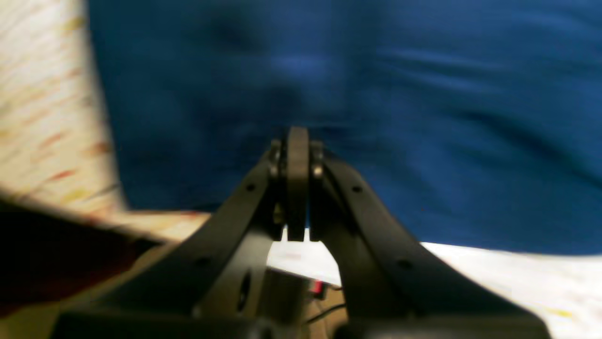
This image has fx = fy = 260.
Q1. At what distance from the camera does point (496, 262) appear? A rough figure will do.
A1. 0.17 m

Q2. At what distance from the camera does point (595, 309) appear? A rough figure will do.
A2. 0.16 m

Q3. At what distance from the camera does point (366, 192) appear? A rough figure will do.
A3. 0.08 m

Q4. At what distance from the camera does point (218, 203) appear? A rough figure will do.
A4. 0.20 m

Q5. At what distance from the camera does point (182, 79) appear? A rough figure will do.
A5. 0.20 m

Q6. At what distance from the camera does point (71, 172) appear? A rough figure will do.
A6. 0.22 m

